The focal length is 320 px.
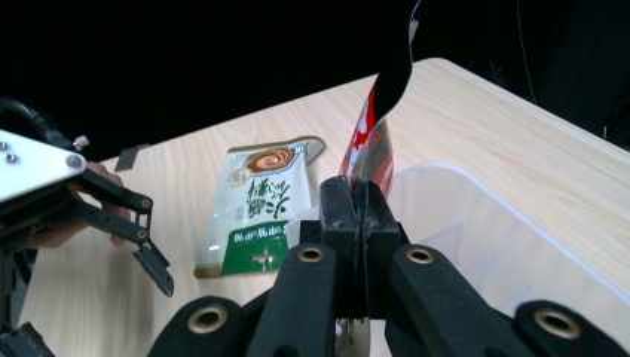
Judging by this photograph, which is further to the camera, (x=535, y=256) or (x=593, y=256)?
(x=593, y=256)

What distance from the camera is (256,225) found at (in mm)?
312

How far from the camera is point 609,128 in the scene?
3.516 feet

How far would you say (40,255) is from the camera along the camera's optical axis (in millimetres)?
324

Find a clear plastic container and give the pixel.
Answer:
[491, 246]

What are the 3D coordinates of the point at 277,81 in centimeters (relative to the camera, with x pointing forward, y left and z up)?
(78.7, 9.0, 24.1)

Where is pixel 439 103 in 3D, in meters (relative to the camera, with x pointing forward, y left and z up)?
(0.442, -0.172, 0.105)

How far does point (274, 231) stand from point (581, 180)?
0.309m

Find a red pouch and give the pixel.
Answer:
(369, 146)

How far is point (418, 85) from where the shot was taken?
0.483m

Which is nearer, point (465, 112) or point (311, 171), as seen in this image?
point (311, 171)

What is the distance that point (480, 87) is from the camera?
462 millimetres

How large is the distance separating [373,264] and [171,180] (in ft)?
1.186

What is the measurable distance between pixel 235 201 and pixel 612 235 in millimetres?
346

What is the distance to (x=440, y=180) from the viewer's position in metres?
0.228

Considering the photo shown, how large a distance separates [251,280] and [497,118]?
13.89 inches

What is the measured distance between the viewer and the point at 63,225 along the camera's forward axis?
0.206 metres

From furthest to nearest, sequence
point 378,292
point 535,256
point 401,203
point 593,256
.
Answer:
1. point 593,256
2. point 401,203
3. point 535,256
4. point 378,292

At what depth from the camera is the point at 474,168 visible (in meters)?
0.347
